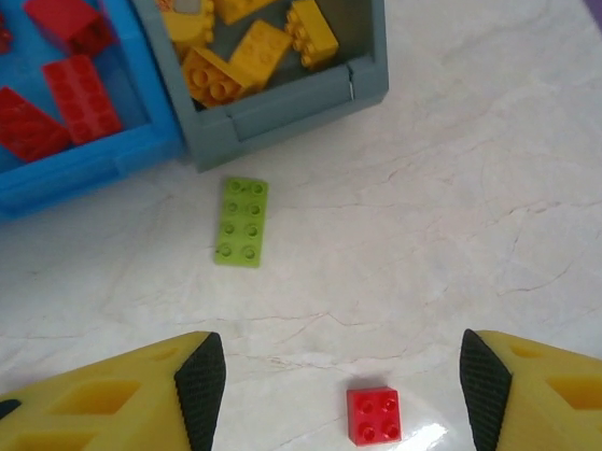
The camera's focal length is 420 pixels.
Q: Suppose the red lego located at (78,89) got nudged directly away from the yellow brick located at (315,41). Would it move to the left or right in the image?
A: Left.
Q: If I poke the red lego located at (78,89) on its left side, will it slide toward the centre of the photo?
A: Yes.
